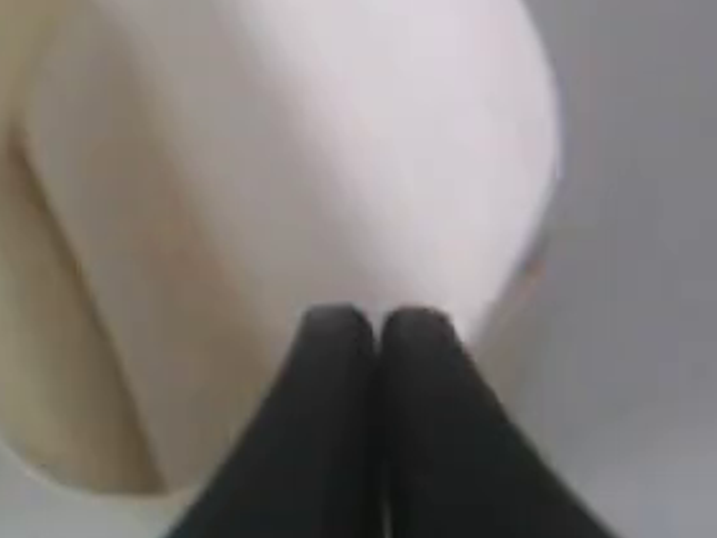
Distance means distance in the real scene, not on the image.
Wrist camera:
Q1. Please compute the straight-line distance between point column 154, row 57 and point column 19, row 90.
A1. They're about 6.3 centimeters apart.

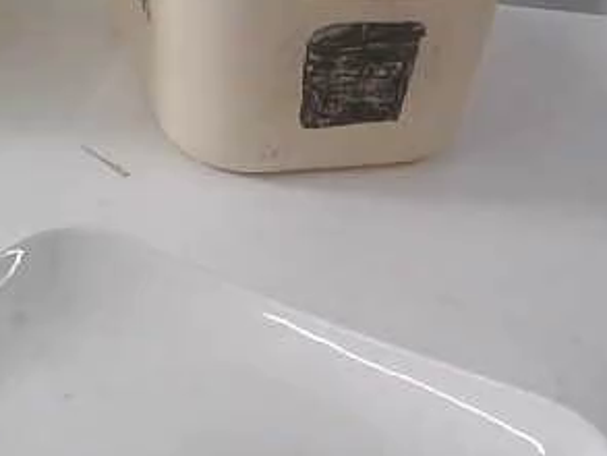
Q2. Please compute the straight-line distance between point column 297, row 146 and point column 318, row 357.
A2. They're about 13.5 centimeters apart.

